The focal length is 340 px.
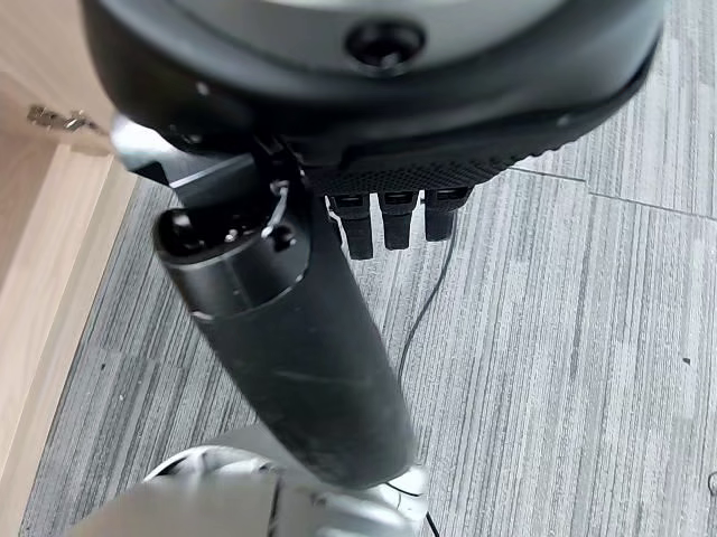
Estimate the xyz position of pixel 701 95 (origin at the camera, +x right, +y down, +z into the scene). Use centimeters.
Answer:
(66.7, -35.8, 64.1)

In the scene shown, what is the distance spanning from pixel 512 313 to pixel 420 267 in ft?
0.558

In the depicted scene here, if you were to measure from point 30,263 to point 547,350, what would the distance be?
0.832m

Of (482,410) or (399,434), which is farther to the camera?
(482,410)

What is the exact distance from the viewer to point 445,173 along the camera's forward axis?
2.55 inches

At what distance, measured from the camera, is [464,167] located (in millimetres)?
62

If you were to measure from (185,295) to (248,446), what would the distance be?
0.075 m

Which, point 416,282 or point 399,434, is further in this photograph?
point 416,282

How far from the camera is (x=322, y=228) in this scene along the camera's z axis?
7.0 cm

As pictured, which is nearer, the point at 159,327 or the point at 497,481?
the point at 497,481

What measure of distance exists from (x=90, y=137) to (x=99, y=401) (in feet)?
1.354

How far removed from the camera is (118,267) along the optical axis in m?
0.588

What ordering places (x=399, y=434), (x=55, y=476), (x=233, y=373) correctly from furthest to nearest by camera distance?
(x=55, y=476) > (x=399, y=434) > (x=233, y=373)

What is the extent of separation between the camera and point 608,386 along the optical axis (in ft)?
1.773

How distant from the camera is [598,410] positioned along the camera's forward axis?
0.534 m

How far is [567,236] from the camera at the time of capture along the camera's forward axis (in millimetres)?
593

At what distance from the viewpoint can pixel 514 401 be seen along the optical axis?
0.539 m

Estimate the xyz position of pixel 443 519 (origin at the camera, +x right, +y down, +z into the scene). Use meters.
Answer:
(0.129, 0.364, 0.512)

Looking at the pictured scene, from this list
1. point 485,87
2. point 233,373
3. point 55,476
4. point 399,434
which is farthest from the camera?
point 55,476

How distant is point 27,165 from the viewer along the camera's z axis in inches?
21.93

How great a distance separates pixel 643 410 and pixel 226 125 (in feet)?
2.333

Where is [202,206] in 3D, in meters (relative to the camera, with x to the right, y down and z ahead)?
(-0.029, -0.014, 0.064)

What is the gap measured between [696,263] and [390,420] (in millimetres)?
755
